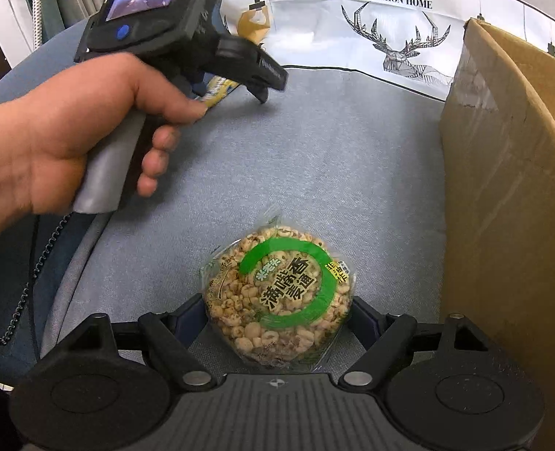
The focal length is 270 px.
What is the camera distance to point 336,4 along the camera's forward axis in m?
0.34

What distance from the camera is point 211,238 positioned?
0.650ft

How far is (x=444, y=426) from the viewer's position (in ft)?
0.11

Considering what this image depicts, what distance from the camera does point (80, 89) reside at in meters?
0.10

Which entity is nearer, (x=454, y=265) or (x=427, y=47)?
(x=454, y=265)

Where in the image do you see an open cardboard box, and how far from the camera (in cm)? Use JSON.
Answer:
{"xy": [507, 180], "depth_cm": 9.7}

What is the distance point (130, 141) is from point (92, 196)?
40 mm

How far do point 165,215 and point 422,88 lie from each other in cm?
32.9

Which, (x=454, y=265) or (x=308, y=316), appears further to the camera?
(x=454, y=265)

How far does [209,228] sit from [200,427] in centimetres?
17.1

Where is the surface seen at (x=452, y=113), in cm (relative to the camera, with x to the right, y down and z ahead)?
(16.3, -10.6, 20.3)

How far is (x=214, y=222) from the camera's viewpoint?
206mm

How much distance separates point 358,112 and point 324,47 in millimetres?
203

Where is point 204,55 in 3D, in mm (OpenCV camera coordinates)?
(-51, -120, 161)

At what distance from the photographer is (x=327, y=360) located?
0.14 meters

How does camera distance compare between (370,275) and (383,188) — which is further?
(383,188)

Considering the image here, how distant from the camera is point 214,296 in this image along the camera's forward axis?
0.12 meters

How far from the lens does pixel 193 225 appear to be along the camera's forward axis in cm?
20.7
